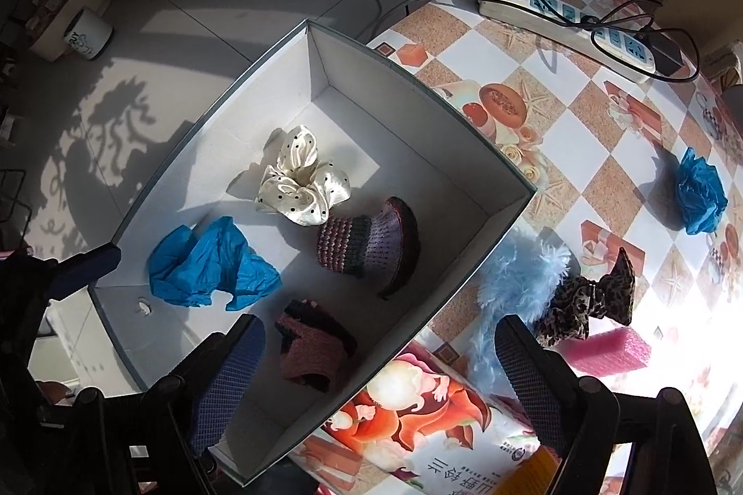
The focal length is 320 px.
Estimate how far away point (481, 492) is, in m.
0.183
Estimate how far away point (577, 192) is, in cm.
26.6
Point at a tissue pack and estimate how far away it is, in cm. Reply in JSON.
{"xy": [428, 436], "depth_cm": 19.2}
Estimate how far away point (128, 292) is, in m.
0.230
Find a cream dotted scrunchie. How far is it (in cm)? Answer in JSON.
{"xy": [301, 185], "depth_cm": 24.0}
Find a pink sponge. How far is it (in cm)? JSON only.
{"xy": [610, 348], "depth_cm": 19.2}
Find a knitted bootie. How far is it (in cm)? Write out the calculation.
Position in the image: (370, 246)
Endpoints: (331, 218), (417, 261)
Apparent span = sqrt((417 - 331)^2 + (261 - 218)^2) = 96 px
Actual span ≈ 6.9 cm
Depth = focal length * actual span / apparent span = 320 * 6.9 / 96 = 23.0 cm
